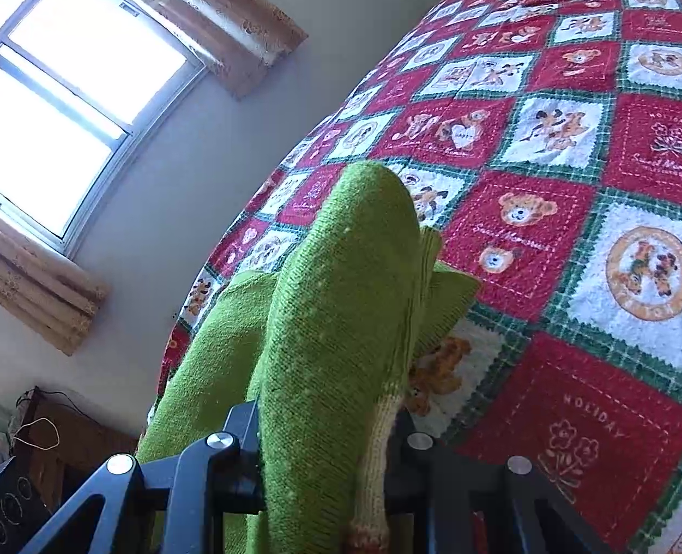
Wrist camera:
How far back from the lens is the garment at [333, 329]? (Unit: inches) about 3.6 inches
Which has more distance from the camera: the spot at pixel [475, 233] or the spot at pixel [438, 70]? the spot at pixel [438, 70]
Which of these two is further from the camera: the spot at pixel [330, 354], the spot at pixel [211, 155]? the spot at pixel [211, 155]
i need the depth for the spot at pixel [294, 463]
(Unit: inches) about 2.9 inches
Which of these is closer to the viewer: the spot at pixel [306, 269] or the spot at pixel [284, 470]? the spot at pixel [284, 470]
